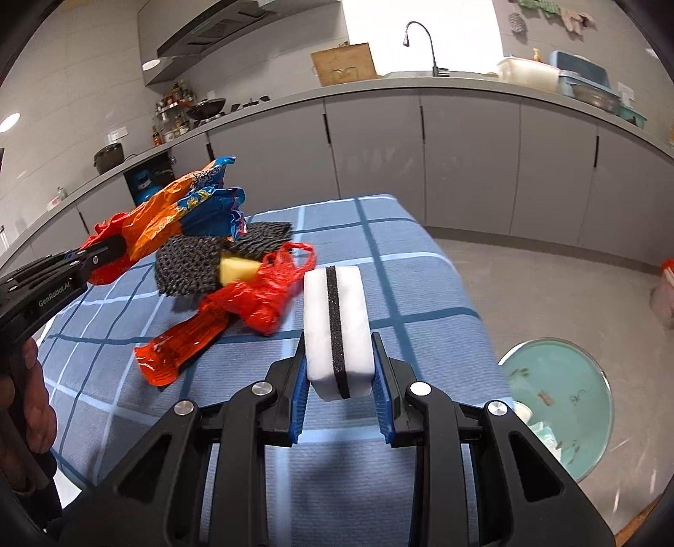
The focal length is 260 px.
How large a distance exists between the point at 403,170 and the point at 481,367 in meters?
1.054

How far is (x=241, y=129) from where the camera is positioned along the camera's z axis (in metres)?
1.195

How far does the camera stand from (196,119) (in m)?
1.427

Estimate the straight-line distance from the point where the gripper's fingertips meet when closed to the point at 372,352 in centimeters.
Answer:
3.5

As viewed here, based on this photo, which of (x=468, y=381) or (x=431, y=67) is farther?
(x=431, y=67)

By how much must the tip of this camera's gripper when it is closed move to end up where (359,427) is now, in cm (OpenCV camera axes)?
(1.4, 7.0, 3.1)

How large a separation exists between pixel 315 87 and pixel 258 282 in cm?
172.1

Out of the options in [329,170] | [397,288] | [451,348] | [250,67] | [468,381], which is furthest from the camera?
[250,67]

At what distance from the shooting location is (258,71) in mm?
1420

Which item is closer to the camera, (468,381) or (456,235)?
(468,381)

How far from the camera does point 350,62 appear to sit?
1099 millimetres

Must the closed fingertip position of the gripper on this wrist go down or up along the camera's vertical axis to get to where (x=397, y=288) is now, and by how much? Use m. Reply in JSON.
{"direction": "up", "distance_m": 0.024}

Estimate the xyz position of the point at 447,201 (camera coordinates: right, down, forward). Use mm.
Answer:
(497, -342, 1072)

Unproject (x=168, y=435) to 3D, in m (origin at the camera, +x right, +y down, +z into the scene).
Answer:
(-0.047, 0.044, 0.050)

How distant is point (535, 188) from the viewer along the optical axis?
33.04 inches

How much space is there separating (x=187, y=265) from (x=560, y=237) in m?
1.410

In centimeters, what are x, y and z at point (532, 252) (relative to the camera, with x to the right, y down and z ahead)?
(96.7, -12.2, 102.1)

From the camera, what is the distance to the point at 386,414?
71 millimetres

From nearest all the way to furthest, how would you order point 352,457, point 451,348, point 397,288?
point 352,457 → point 451,348 → point 397,288

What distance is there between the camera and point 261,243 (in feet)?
1.092

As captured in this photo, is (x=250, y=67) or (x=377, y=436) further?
(x=250, y=67)

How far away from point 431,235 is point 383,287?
1.048 meters

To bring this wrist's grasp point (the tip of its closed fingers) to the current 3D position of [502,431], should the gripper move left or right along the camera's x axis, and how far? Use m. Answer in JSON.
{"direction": "right", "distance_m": 0.044}

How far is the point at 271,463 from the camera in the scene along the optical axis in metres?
0.145

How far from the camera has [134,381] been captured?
0.681 ft

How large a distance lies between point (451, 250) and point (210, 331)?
1128 millimetres

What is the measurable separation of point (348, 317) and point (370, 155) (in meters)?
1.128
